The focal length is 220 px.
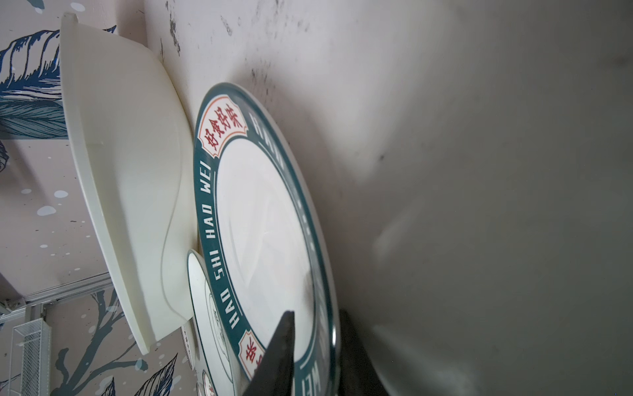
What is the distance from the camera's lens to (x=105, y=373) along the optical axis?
66.6 centimetres

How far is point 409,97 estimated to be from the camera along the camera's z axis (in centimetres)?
5.9

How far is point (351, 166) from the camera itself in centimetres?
7.9

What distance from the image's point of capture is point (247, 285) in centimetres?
17.1

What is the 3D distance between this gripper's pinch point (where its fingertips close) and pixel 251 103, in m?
0.091

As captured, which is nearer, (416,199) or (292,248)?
(416,199)

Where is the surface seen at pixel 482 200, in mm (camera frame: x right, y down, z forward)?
(38, 1, 51)

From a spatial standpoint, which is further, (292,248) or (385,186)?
(292,248)

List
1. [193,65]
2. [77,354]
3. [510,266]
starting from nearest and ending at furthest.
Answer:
1. [510,266]
2. [193,65]
3. [77,354]

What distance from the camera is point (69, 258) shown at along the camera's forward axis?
0.674 m

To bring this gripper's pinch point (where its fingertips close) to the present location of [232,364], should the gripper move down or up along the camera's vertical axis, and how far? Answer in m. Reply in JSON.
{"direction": "down", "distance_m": 0.083}

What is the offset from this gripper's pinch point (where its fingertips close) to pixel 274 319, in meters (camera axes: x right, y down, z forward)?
(-0.025, 0.024, 0.046)

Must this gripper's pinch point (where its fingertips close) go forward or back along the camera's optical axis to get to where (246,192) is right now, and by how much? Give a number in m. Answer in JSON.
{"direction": "forward", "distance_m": 0.049}

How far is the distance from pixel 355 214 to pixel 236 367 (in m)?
0.179

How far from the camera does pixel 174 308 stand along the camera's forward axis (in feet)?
1.140

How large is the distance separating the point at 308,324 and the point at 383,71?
0.102 meters

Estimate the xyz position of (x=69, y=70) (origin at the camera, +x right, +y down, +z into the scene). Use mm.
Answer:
(-198, -94, 178)

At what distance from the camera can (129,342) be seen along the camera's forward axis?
0.727m

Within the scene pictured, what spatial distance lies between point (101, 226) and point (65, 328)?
855mm

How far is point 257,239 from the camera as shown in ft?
0.467

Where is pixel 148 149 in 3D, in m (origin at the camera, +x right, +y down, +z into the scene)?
(-0.153, -0.039, 0.203)

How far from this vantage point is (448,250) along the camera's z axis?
0.058 m

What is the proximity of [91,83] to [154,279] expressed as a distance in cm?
20.8

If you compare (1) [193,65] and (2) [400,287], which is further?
(1) [193,65]

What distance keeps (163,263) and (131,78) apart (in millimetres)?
194

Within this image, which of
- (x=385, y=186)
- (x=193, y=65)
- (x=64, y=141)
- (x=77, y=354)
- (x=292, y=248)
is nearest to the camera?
(x=385, y=186)

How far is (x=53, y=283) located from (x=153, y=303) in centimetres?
74.0
